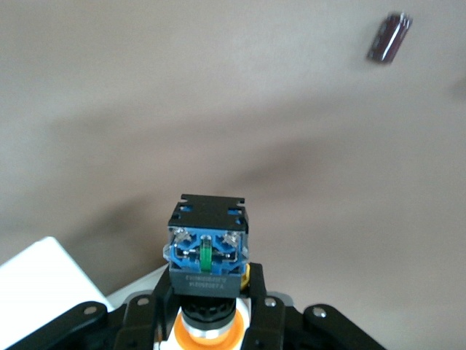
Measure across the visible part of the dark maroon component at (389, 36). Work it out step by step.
Real size ~ 3.1 cm
Opposite edges: (378, 31), (401, 43)
Size in the image = sqrt((401 - 378)**2 + (43 - 31)**2) = 26 px
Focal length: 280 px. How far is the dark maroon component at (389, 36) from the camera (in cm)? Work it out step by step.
Depth = focal length * real size / size in the image = 280 * 3.1 / 26 = 33.4 cm
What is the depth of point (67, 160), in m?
0.50
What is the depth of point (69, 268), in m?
0.29
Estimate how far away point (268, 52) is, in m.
0.39
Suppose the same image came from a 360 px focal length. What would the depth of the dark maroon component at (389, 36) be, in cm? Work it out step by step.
Depth = focal length * real size / size in the image = 360 * 3.1 / 26 = 42.9 cm
